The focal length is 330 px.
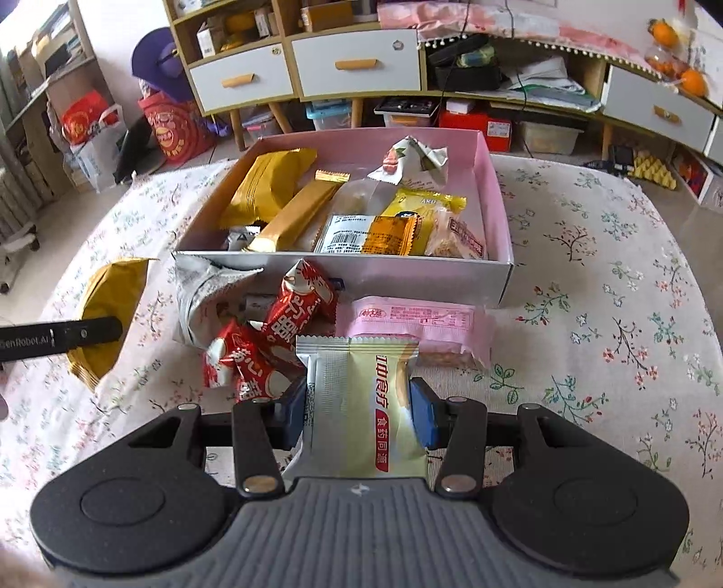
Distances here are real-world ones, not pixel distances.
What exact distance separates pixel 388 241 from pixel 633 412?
8.25 inches

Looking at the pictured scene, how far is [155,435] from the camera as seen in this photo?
0.232 ft

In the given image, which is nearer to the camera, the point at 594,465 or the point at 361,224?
the point at 594,465

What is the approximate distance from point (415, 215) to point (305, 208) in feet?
0.282

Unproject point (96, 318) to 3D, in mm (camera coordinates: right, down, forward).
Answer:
(-175, 7, 175)

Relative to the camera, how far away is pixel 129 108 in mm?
1159

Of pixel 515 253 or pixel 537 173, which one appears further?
pixel 537 173

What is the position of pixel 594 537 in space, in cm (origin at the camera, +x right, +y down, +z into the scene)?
(3.8, 3.7, 3.4)

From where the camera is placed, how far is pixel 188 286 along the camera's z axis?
0.686ft

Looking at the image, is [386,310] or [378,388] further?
[386,310]

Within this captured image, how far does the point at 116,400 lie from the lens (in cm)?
21.9

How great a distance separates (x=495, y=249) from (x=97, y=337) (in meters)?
0.284

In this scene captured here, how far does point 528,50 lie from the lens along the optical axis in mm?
659

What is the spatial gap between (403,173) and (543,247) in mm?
134

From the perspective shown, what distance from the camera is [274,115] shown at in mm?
988

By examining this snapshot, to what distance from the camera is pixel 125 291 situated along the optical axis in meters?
0.206

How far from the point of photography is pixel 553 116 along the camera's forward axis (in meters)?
0.768

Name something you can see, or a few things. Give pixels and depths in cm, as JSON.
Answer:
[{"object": "pink packet", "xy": [420, 319], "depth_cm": 19.4}, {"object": "pale green packet", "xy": [362, 407], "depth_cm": 12.4}]
